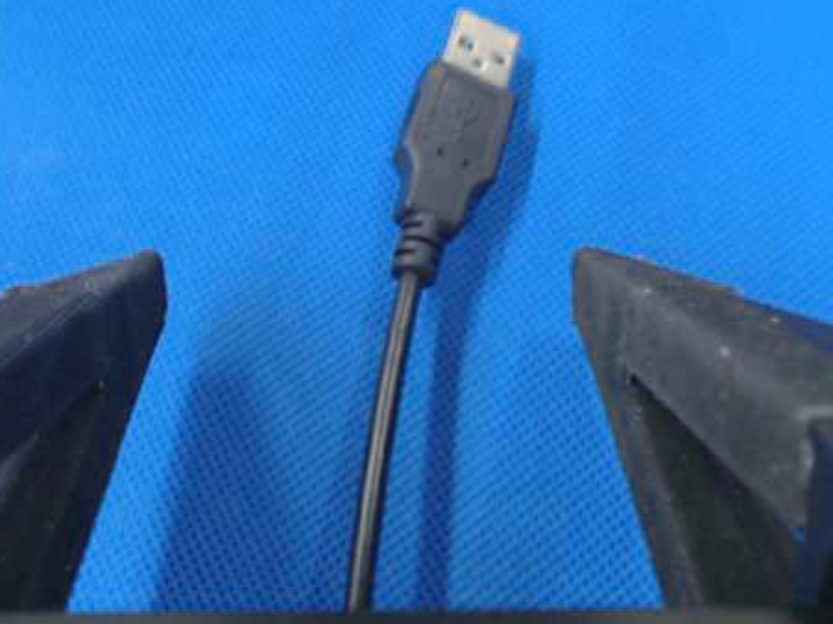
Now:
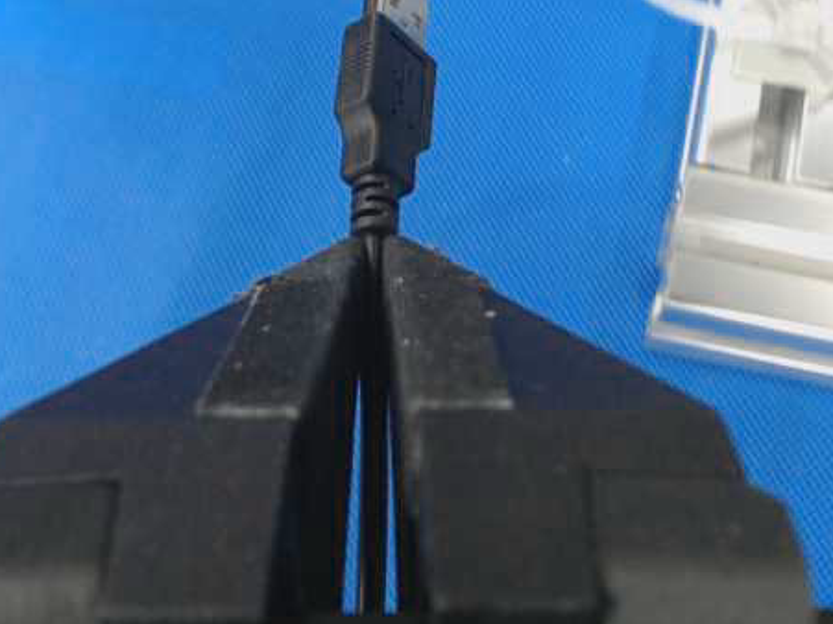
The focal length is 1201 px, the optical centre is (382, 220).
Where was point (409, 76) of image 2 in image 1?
moved
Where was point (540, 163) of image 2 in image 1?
out of view
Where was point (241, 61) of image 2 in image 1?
out of view
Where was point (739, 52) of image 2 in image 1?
out of view
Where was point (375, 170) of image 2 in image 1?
moved
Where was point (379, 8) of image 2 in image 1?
moved
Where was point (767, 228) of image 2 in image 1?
out of view
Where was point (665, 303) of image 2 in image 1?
out of view
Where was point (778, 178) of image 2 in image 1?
out of view
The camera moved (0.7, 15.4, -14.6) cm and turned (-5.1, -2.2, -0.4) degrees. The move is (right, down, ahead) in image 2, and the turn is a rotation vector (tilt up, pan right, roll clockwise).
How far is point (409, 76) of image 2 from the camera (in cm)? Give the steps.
Match in image 1: it moved, so can't triangulate
Estimated depth ≈ 17.1 cm
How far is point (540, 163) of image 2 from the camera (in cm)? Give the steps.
Match in image 1: out of view, so can't triangulate
Estimated depth ≈ 26.5 cm
